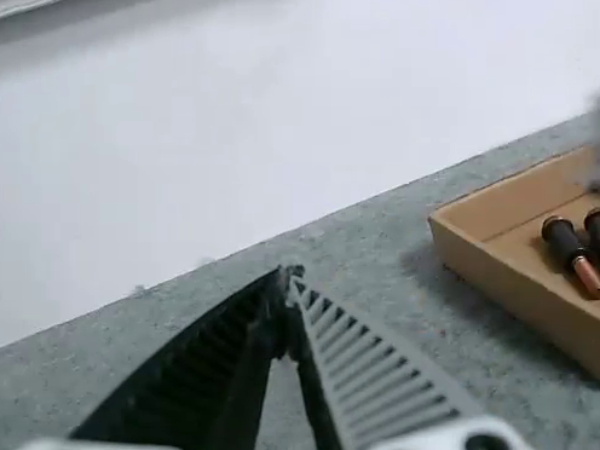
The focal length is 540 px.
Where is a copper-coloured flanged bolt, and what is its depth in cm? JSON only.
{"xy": [558, 232], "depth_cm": 36.1}
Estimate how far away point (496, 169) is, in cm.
50.6
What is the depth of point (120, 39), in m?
0.411
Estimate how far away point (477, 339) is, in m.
0.312
